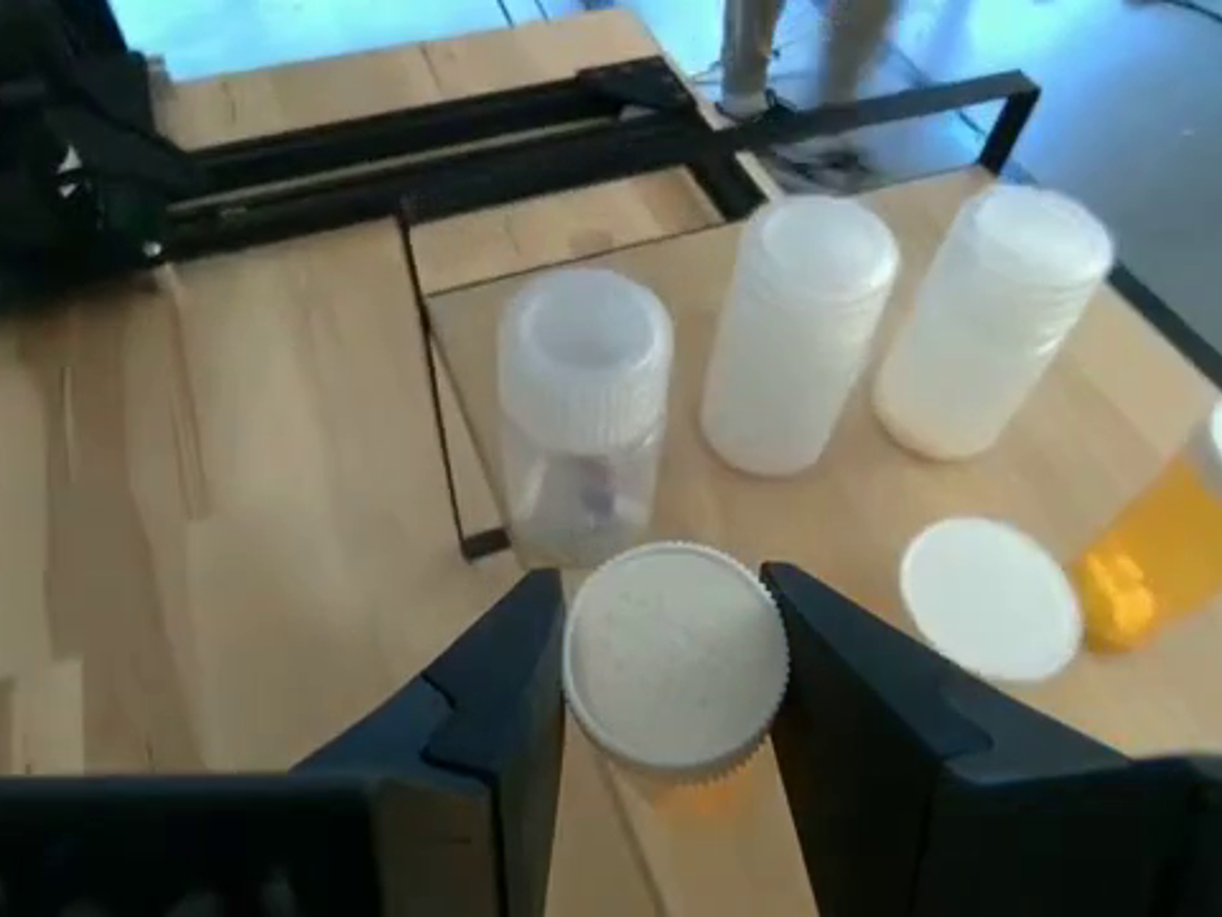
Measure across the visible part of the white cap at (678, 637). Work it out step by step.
Real size ≈ 2.5 cm
Edge pixels: (658, 772), (693, 545)
Apparent size = √((693 − 658)² + (772 − 545)²) = 230 px
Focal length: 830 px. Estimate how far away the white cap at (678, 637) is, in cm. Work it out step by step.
Distance from the camera = focal length × real size ÷ apparent size = 830 × 2.5 ÷ 230 = 9.0 cm
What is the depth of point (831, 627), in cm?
8.5
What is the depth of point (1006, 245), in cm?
16.8
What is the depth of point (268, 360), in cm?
41.2
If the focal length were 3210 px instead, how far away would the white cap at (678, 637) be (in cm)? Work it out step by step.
Distance from the camera = focal length × real size ÷ apparent size = 3210 × 2.5 ÷ 230 = 34.9 cm
